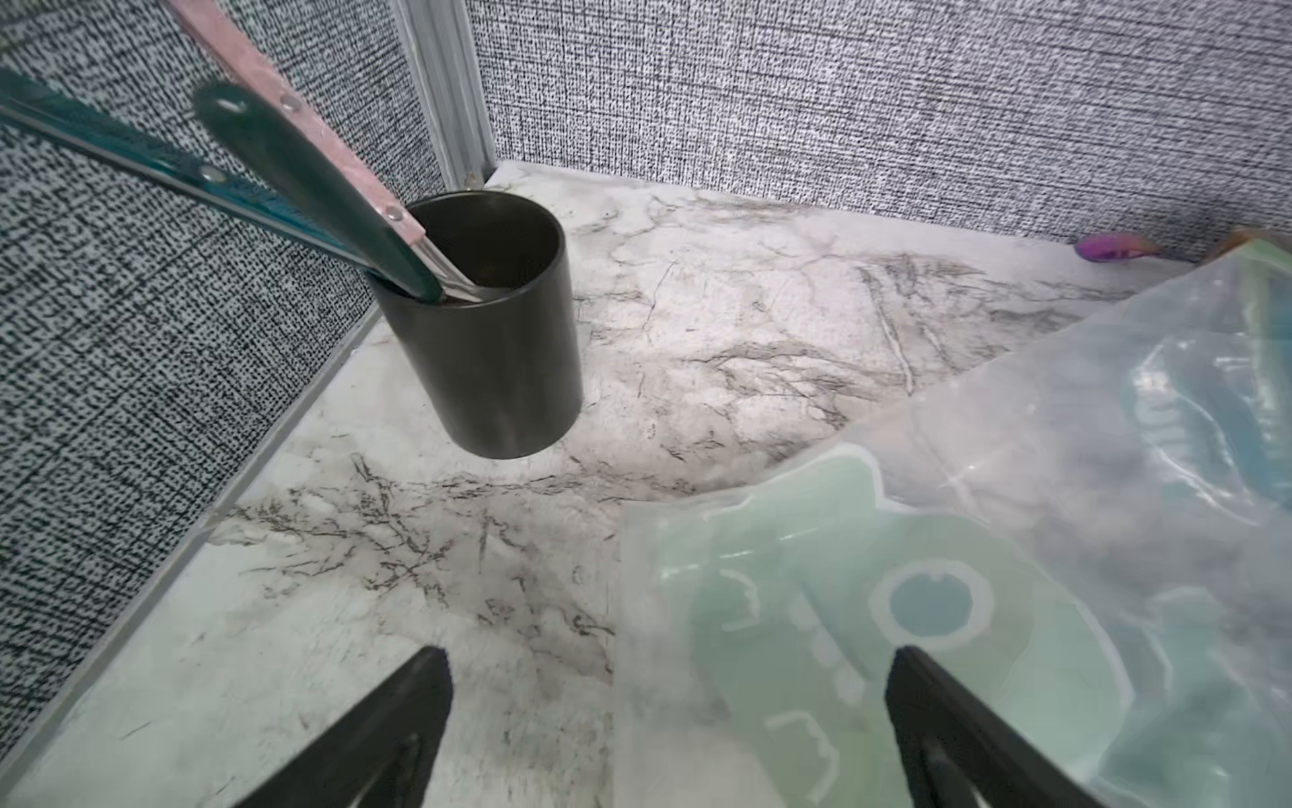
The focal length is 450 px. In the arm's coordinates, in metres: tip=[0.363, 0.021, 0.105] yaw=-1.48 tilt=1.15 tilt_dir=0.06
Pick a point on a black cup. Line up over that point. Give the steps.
Black cup: at (490, 363)
Spot straight below the gripper: (642, 727)
Gap right in the picture ≈ -0.069 m
Gap up in the picture ≈ 0.113 m
Picture right, in the arm's axes = (cos(yaw), sin(yaw)) = (cos(-1.48), sin(-1.48)) = (0.091, -0.996)
Picture up, in the arm's axes = (-sin(yaw), cos(yaw)) = (0.996, 0.091)
Move = gap right * picture right + gap up * picture up = -0.069 * (0.091, -0.996) + 0.113 * (0.996, 0.091) = (0.106, 0.079) m
Target = tip + move = (0.363, 0.021) + (0.106, 0.079) = (0.469, 0.100) m
Distance to move = sqrt(0.106^2 + 0.079^2) = 0.132 m
Already lined up (within 0.02 m)? 0.132 >= 0.02, so no
